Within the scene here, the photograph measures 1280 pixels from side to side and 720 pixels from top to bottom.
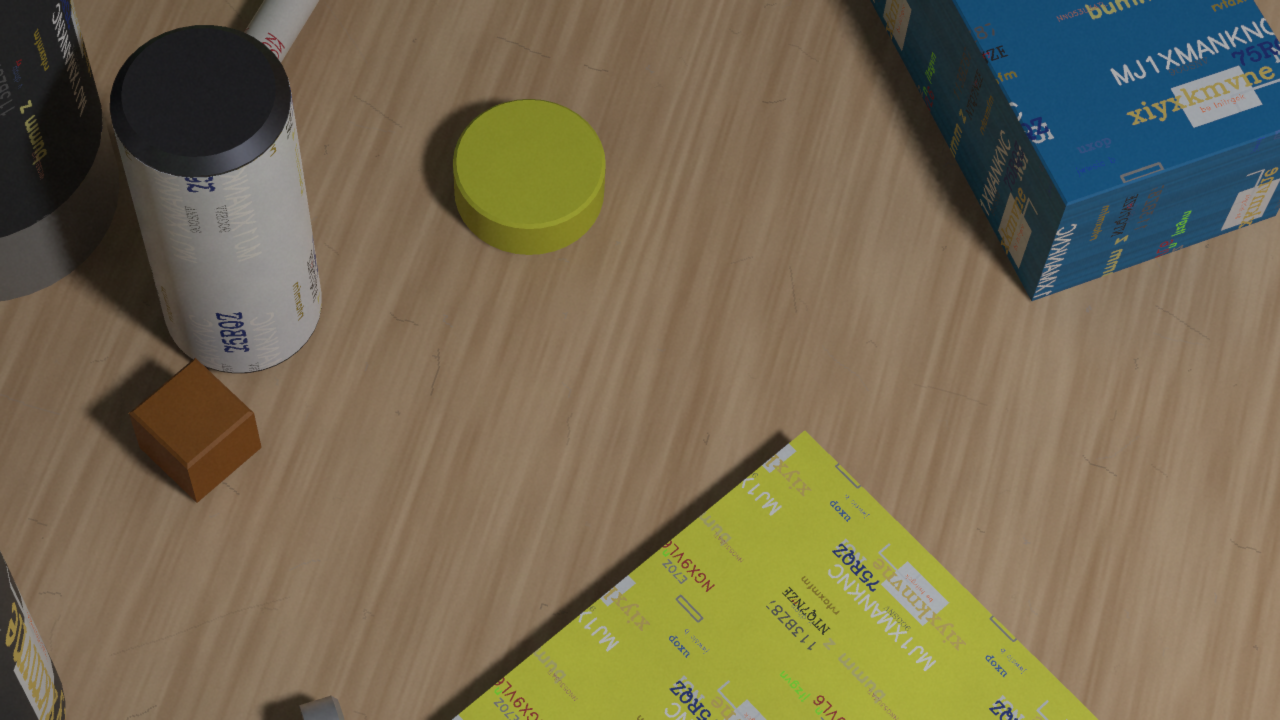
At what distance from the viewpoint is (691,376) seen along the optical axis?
863 millimetres

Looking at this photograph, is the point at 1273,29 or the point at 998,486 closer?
the point at 998,486

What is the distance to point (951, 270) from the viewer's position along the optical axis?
2.906 ft

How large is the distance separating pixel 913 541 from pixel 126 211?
294mm

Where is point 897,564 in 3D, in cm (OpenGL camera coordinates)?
(8.3, -6.6, -81.9)

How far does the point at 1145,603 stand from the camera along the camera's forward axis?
0.831 meters

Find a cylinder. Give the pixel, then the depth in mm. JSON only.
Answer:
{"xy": [529, 176], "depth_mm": 873}

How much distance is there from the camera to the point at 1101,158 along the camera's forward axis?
831 millimetres

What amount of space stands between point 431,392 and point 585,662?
11.4 centimetres

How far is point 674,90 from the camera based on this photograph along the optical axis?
3.003 ft

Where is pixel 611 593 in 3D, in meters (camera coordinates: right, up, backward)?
(-0.009, -0.074, -0.811)

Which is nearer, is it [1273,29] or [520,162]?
[520,162]

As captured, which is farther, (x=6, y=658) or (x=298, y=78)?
(x=298, y=78)

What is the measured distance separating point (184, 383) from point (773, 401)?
0.640ft

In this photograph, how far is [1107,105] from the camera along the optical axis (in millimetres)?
841

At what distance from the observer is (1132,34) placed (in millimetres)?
854

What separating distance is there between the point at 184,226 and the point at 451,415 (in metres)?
0.127

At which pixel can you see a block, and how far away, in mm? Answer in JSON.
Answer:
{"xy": [196, 430], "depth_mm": 815}

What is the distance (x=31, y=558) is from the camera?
82.4cm
